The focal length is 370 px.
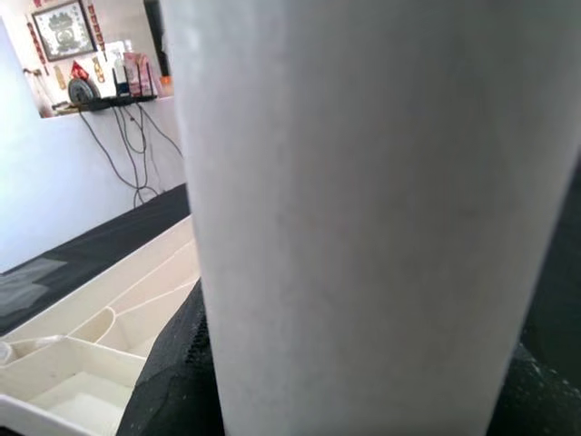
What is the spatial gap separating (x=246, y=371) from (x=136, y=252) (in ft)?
1.293

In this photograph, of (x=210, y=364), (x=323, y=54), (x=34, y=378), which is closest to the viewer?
(x=323, y=54)

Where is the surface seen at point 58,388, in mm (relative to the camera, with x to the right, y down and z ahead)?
(-166, 124, 262)

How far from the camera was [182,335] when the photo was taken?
6.9cm

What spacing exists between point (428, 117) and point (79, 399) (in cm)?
29.7

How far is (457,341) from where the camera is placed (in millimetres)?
55

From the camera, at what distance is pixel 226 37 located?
4.4 cm

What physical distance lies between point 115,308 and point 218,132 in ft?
1.087

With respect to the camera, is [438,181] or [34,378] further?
[34,378]

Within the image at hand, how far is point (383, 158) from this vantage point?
0.045 meters

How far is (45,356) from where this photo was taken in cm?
26.2

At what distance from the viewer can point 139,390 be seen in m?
0.061

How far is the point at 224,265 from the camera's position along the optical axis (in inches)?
2.19

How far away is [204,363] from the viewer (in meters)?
0.065

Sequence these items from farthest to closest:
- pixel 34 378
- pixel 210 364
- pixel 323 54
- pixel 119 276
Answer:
pixel 119 276 > pixel 34 378 > pixel 210 364 > pixel 323 54

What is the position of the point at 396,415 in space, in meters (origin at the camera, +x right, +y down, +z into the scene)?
(0.017, 0.033, 0.060)

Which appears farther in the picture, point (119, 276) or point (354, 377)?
point (119, 276)

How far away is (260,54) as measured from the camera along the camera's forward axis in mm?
44

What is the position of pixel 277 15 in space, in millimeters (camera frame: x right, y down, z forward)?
(-2, -23, 42)

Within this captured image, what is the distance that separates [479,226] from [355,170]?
0.059 feet

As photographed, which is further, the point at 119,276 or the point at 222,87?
the point at 119,276

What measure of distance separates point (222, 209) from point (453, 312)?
0.118 ft

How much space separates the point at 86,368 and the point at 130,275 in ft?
0.422
